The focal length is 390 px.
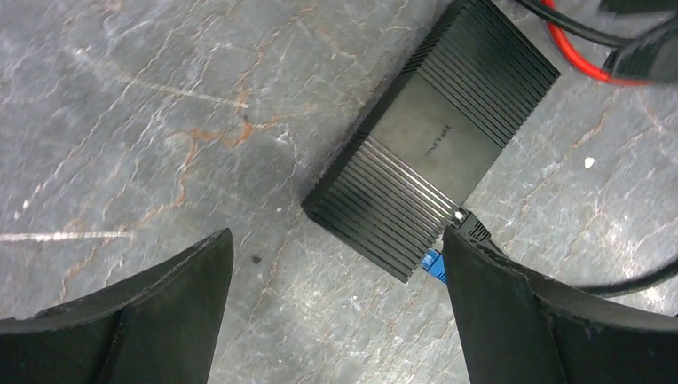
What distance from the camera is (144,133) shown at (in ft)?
0.628

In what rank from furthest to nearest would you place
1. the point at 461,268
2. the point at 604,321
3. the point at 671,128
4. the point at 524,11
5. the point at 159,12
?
the point at 671,128 → the point at 524,11 → the point at 159,12 → the point at 461,268 → the point at 604,321

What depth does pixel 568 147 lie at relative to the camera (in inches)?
9.44

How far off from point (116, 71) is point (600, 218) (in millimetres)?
301

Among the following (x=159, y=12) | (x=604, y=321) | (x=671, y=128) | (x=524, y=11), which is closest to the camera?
(x=604, y=321)

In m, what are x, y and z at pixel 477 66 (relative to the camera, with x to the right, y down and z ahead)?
(0.069, -0.063, 0.190)

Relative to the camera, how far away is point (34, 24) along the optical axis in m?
0.174

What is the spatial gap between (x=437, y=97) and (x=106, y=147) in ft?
0.544

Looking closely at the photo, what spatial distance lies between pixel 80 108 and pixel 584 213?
299 millimetres

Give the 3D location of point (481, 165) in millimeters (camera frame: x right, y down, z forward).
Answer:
(75, -14, 201)

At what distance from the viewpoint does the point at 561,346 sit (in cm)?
7.0

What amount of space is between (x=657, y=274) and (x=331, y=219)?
0.252 meters

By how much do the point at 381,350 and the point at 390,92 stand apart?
157 mm

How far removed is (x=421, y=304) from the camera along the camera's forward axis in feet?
0.786

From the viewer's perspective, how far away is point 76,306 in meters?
0.079

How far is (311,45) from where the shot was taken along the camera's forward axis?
0.199 m

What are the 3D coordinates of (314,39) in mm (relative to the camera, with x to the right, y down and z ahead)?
(-13, -79, 199)

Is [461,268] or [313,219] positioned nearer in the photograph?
[461,268]

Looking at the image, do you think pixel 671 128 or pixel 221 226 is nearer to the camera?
pixel 221 226

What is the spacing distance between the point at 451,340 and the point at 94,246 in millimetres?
216

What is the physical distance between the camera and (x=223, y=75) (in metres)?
0.193

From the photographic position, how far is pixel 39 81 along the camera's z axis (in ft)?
0.586

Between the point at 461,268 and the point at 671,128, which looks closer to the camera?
the point at 461,268
